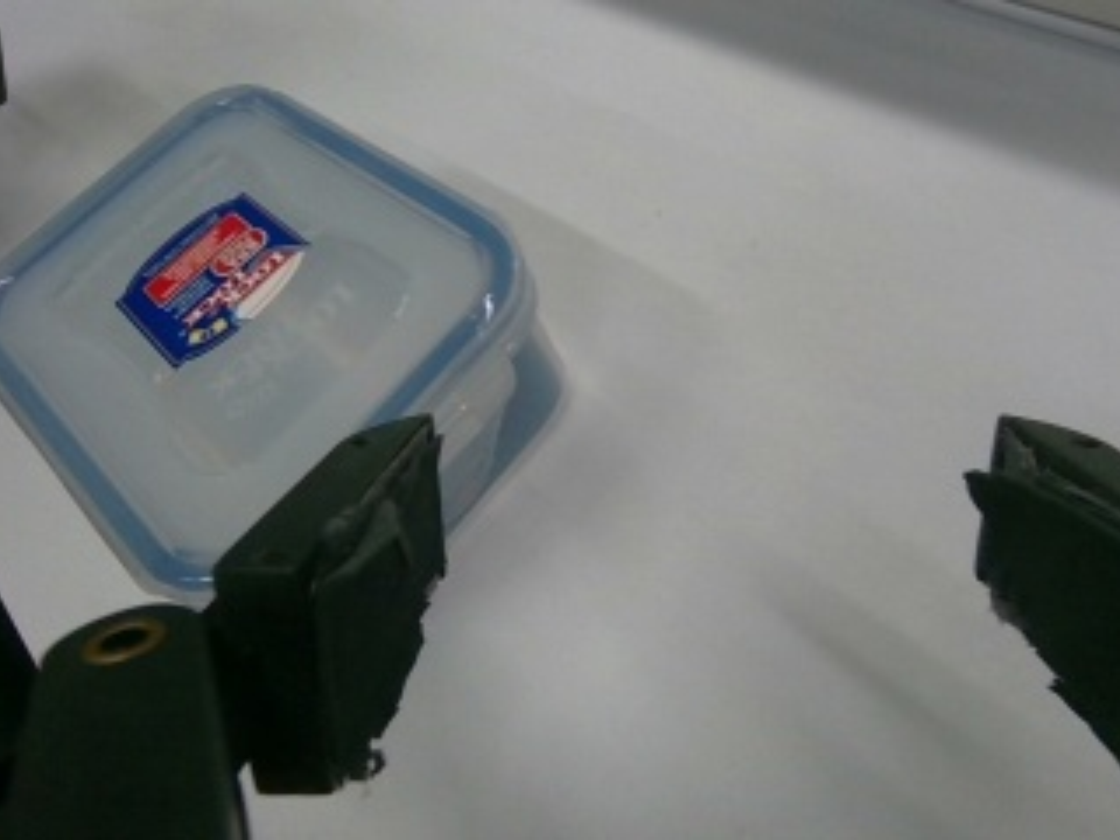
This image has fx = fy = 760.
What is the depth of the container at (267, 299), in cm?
14.7
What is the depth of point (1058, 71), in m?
0.202
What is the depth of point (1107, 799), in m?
0.129
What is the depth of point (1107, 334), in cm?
16.6
